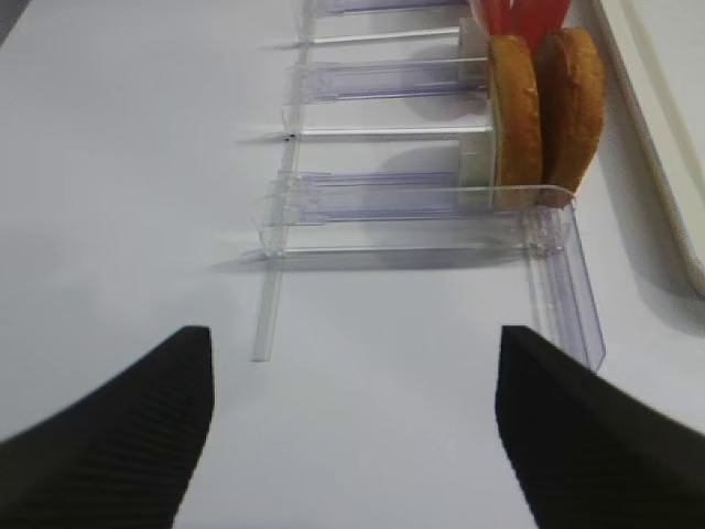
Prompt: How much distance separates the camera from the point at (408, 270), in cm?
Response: 32.5 centimeters or so.

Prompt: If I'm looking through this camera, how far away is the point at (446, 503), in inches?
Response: The point at (446, 503) sits about 9.9 inches away.

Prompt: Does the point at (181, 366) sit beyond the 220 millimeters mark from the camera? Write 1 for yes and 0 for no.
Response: 0

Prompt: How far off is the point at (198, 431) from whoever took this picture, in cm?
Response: The point at (198, 431) sits about 11.1 centimeters away.

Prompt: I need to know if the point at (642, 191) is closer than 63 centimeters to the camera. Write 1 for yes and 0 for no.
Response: 1

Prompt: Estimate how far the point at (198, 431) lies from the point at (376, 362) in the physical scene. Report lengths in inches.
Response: 7.5 inches or so.

